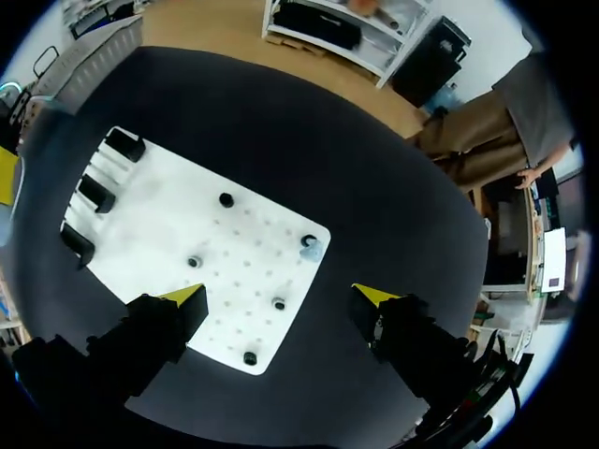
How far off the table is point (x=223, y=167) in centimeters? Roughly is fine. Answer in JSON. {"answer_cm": 0}
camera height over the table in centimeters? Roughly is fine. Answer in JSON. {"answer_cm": 18}
